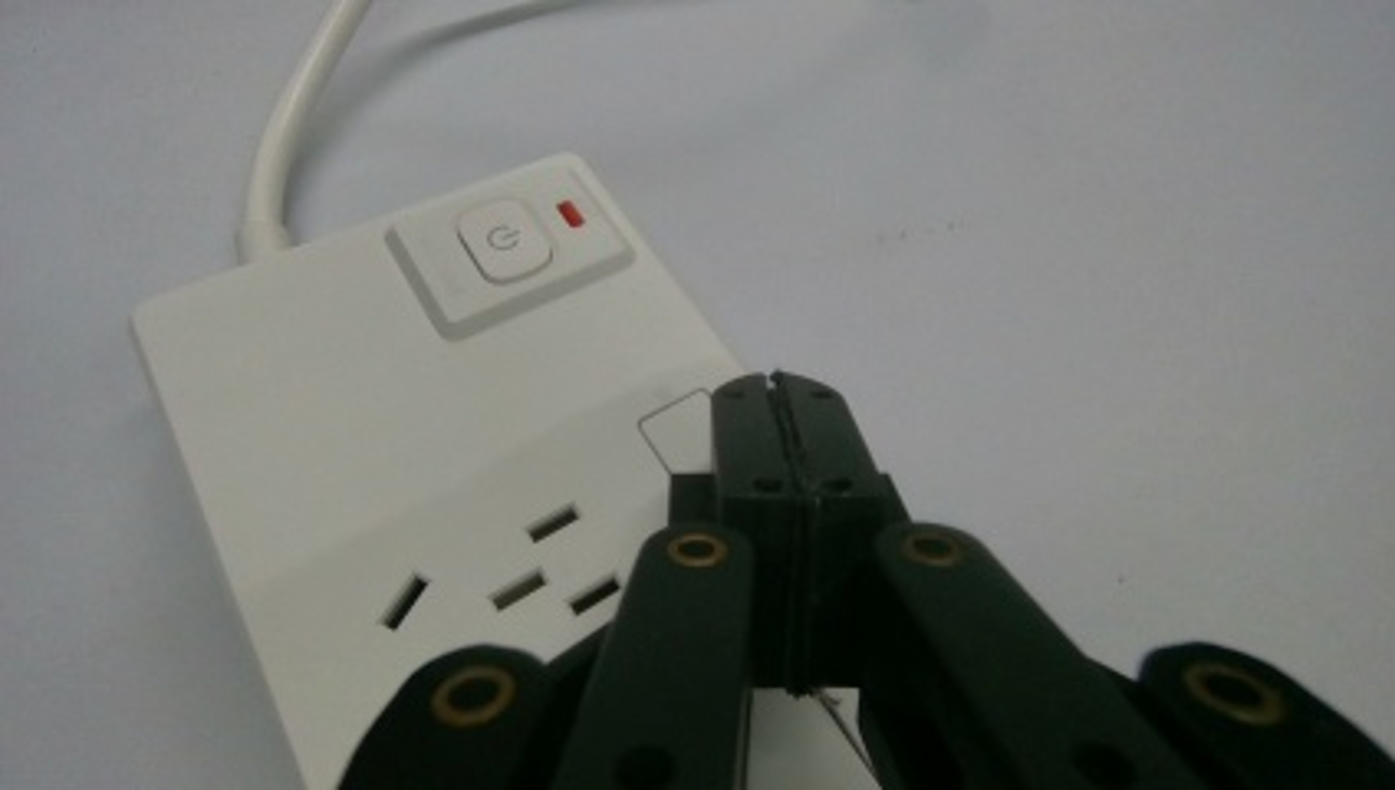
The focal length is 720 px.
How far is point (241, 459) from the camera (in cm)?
10.8
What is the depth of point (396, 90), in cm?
18.5
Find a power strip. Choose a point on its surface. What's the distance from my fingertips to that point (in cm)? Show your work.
Where the fingertips would meet: pixel (759, 442), depth ≈ 11.4 cm
Power strip: pixel (432, 380), depth ≈ 11.8 cm
Forward = object depth - fingertip depth = 11.8 - 11.4 = 0.4 cm
Right of the fingertips ≈ -5.3 cm
Down from the fingertips ≈ -1.0 cm
Distance = √(forward² + right² + down²) = √(0.4² + (-5.3)² + (-1.0)²) = 5.4 cm
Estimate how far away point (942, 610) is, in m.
0.063
